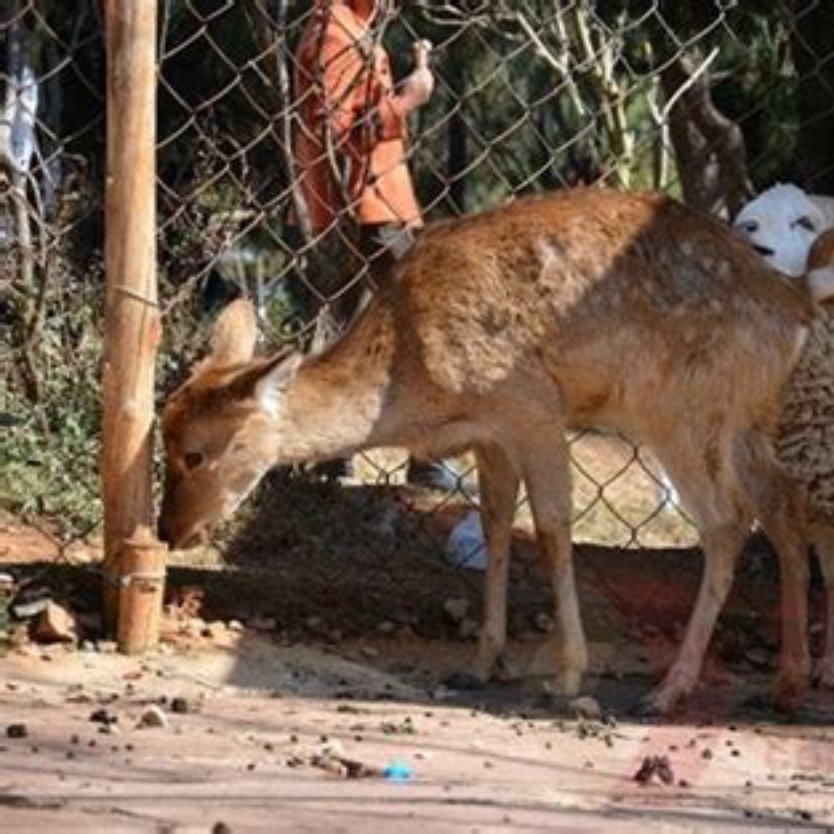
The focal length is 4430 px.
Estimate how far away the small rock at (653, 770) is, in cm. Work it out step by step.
Opposite edges: (632, 776), (675, 776)
Actual size ≈ 8.7 cm
Size in pixels = 675 - 632 = 43 px
Distance from the camera = focal length × actual size / size in pixels = 4430 × 8.7 / 43 = 896.3 cm
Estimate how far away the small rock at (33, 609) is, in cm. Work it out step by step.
Opposite edges: (13, 614), (54, 604)
Actual size ≈ 10.4 cm
Size in pixels = √((54 - 13)² + (614 - 604)²) = 42 px
Distance from the camera = focal length × actual size / size in pixels = 4430 × 10.4 / 42 = 1097.0 cm
